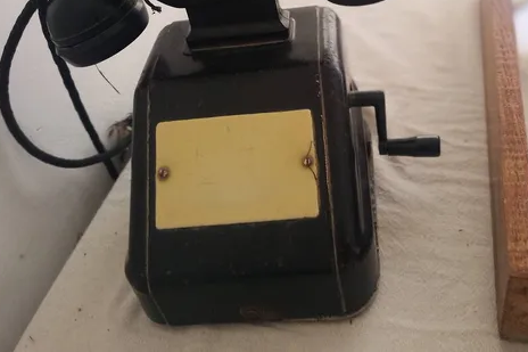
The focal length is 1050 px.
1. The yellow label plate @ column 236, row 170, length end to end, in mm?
102 millimetres.
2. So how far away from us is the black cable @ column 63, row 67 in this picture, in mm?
716 millimetres.
